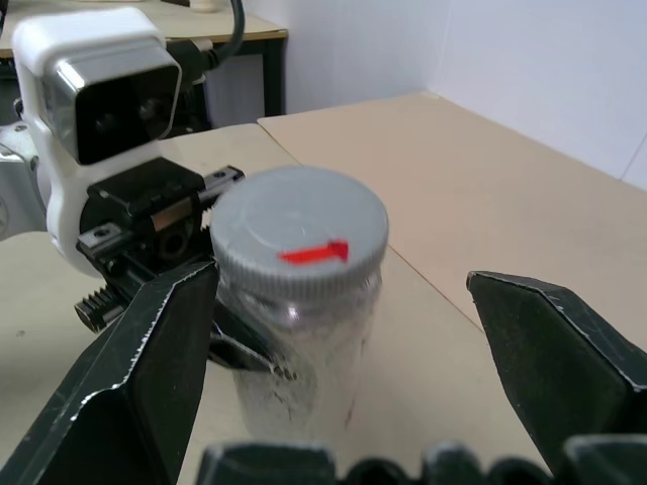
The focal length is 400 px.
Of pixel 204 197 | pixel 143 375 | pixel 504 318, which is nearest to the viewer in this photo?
pixel 143 375

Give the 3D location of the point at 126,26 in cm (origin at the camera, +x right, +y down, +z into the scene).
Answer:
(-6.5, -7.3, 13.1)

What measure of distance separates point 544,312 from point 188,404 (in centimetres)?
6.8

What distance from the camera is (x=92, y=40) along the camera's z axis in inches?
4.84

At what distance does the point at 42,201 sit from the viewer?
0.581 feet

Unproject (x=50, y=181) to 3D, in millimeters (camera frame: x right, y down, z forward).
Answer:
(-106, -25, 153)

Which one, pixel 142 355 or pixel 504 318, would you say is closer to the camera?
pixel 142 355

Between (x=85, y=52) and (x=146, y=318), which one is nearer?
(x=146, y=318)

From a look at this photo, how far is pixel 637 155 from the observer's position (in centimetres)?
55.6

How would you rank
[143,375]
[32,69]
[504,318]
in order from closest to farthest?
1. [143,375]
2. [504,318]
3. [32,69]

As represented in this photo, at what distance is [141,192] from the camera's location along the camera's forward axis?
150mm

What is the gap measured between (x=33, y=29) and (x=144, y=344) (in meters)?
0.12

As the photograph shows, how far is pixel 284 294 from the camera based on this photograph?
0.10m

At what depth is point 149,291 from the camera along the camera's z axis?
7.4 centimetres

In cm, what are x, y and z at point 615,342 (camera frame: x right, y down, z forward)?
(4.7, 1.6, 6.3)

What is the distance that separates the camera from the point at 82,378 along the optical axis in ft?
0.19

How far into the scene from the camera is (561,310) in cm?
6.9

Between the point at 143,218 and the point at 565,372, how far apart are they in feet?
0.45

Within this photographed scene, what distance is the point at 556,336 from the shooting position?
0.07m

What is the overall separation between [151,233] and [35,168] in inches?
2.65

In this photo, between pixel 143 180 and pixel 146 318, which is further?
pixel 143 180

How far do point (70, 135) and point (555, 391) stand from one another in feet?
0.50

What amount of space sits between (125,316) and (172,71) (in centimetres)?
10.4
